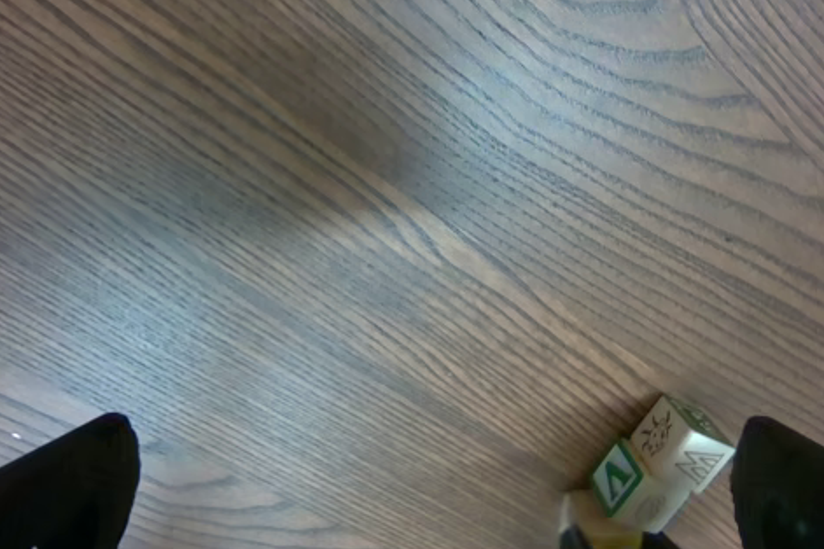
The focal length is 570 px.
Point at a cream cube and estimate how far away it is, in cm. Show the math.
Location: (679, 443)
Opposite edges: (656, 477), (706, 415)
Span in pixels = sqrt((706 - 656)^2 + (477 - 415)^2) = 80 px
Physical span ≈ 4.0 cm
Depth = focal length * physical span / span in pixels = 570 * 4.0 / 80 = 28.5 cm
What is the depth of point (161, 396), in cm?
25.4
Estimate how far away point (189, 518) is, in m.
0.281
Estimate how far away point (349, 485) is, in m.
0.286
